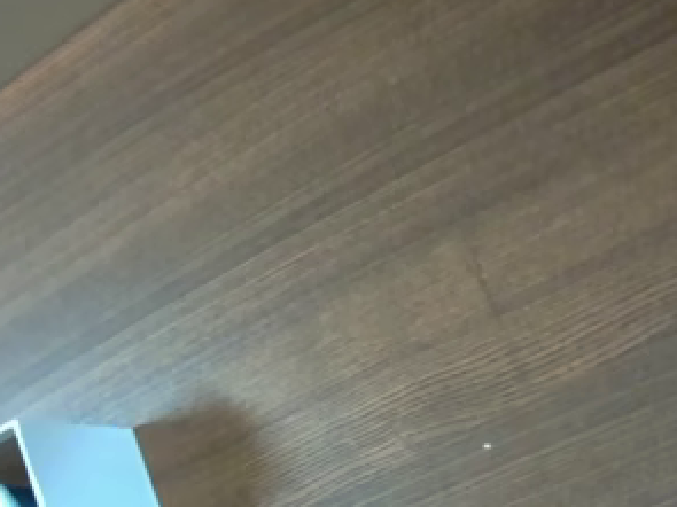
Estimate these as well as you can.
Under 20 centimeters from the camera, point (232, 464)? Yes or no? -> No
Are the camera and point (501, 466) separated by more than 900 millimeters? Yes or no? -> No
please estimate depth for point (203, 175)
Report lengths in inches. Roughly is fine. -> Looks like 19 inches.
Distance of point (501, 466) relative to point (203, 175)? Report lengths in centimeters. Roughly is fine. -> roughly 26 centimeters
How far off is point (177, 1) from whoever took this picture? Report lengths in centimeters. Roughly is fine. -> It's 53 centimeters away.
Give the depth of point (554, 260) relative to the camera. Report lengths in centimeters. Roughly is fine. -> Roughly 40 centimeters from the viewpoint.
